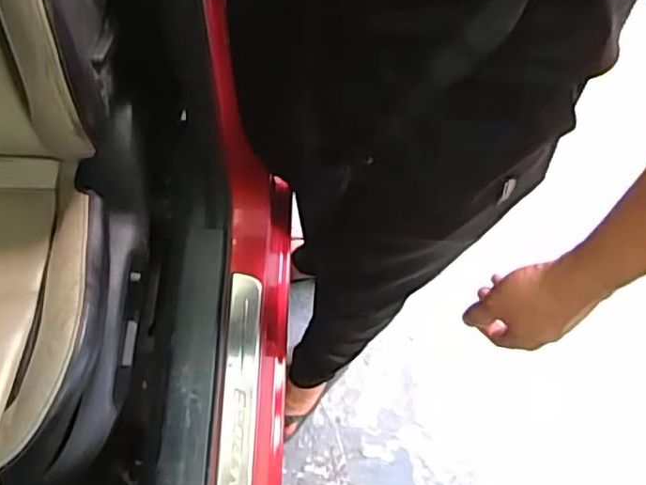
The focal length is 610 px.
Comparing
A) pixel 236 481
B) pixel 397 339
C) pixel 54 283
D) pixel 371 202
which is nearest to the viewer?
pixel 371 202

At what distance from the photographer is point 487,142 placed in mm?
491

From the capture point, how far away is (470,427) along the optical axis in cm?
123.4

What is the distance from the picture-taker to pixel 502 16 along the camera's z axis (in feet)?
1.264

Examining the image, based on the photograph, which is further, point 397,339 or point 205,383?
point 397,339

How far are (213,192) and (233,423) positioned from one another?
342mm

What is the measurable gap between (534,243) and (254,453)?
0.661 metres

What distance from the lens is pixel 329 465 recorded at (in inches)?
46.00

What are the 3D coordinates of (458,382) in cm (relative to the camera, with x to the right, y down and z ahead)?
(25.2, 26.8, 125.3)

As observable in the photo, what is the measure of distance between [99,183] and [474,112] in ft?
1.846

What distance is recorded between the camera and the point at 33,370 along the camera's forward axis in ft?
2.211

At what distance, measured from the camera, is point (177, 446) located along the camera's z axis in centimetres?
82.4

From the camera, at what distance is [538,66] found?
0.409 m

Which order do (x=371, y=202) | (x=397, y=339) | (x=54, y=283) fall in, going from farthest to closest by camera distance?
1. (x=397, y=339)
2. (x=54, y=283)
3. (x=371, y=202)

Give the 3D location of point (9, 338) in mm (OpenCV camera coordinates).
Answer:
(-405, 125, 739)

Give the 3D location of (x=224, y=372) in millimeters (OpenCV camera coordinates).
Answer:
(-148, 190, 890)

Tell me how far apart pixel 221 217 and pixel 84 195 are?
0.216 m

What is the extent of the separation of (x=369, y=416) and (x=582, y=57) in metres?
0.912

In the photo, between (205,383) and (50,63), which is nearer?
(50,63)

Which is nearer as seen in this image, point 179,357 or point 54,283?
point 54,283

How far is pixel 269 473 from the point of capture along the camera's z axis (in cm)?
90.6

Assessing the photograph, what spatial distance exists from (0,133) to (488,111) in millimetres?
760

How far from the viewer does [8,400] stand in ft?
2.223
